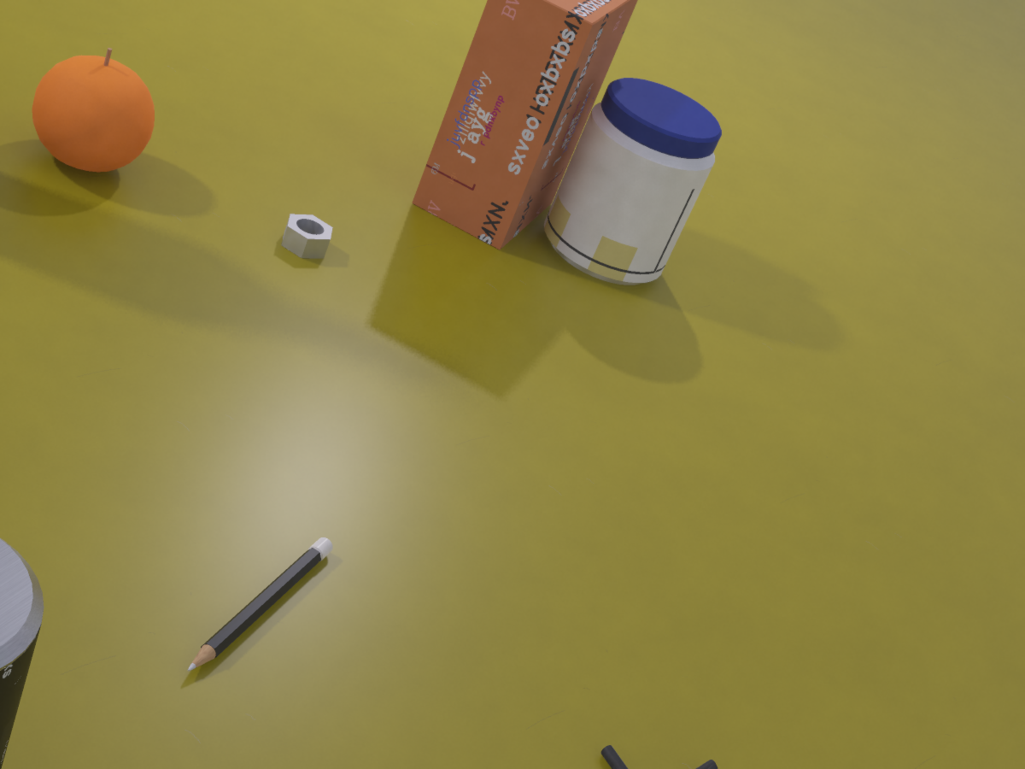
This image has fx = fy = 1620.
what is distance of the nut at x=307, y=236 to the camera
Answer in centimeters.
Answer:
Roughly 92.9 centimetres.
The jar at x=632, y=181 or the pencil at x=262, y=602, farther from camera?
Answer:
The jar is further.
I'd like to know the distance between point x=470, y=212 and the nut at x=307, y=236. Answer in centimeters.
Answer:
Around 13.5 centimetres.
